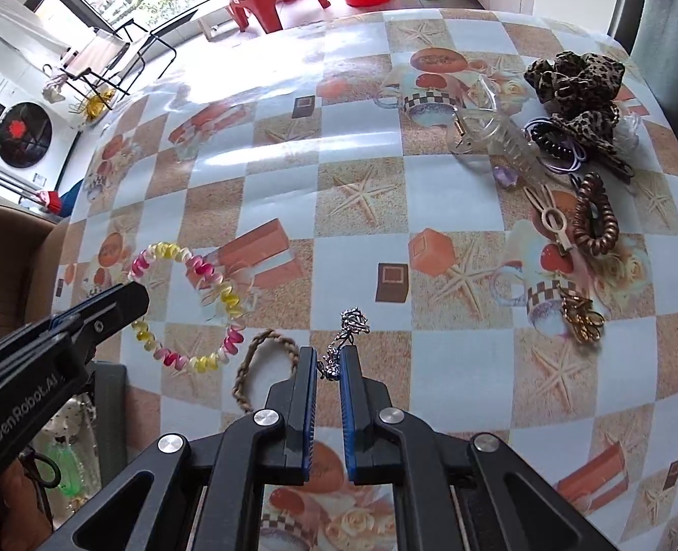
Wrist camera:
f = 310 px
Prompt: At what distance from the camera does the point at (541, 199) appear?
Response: 18.2 cm

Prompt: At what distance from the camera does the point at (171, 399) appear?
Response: 21.6 cm

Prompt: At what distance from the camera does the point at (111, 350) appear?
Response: 24.7 cm

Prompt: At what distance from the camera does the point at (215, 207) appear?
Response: 25.1 cm

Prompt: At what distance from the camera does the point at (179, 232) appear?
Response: 25.6 cm

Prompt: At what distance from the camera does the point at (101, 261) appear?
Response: 28.2 cm

